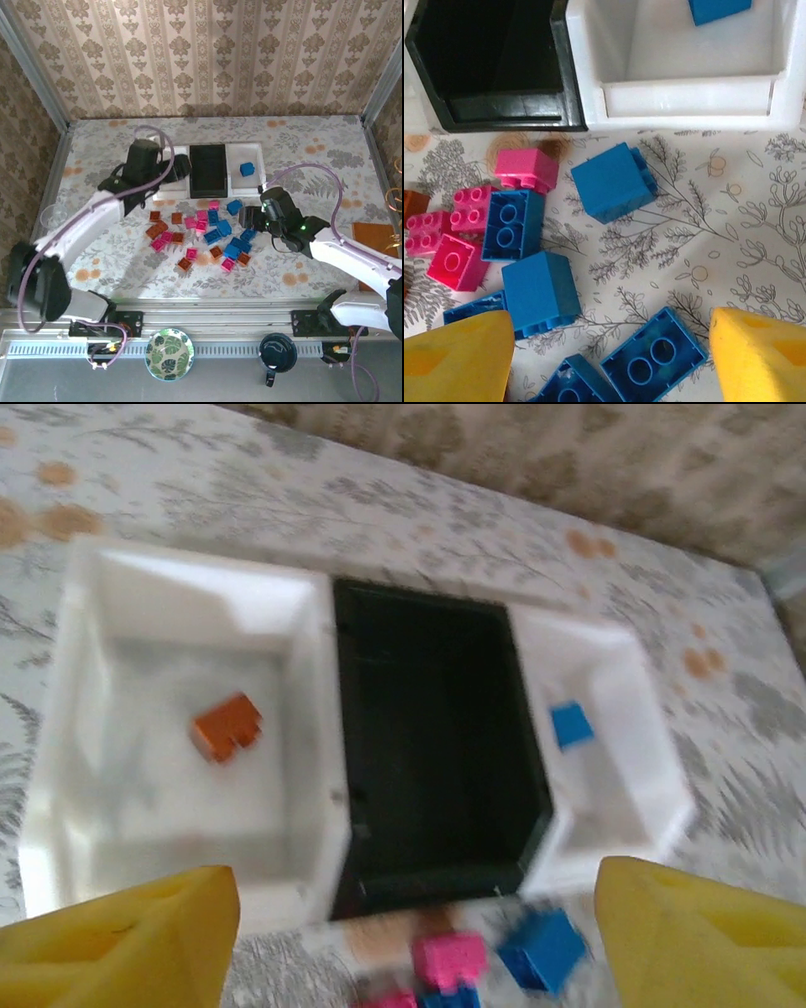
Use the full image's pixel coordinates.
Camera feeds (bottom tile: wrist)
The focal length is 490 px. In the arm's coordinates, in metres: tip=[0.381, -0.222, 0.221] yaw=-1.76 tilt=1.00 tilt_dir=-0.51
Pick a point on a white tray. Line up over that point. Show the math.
White tray: pixel (70, 731)
Where the gripper would land: (260, 928)
Error right in the picture ≈ -0.090 m
Error up in the picture ≈ 0.069 m
Picture right, in the arm's axes = (cos(yaw), sin(yaw)) = (cos(-1.76), sin(-1.76)) = (-0.188, -0.982)
Picture up, in the arm's axes = (-sin(yaw), cos(yaw)) = (0.982, -0.188)
Move = error right × picture right + error up × picture up = -0.090 × (-0.188, -0.982) + 0.069 × (0.982, -0.188) = (0.085, 0.075) m
Target = tip + move = (0.381, -0.222) + (0.085, 0.075) = (0.466, -0.147) m
Length of the move = √(0.085² + 0.075²) = 0.113 m
Already lined up (within 0.02 m)? 0.113 ≥ 0.02, so no
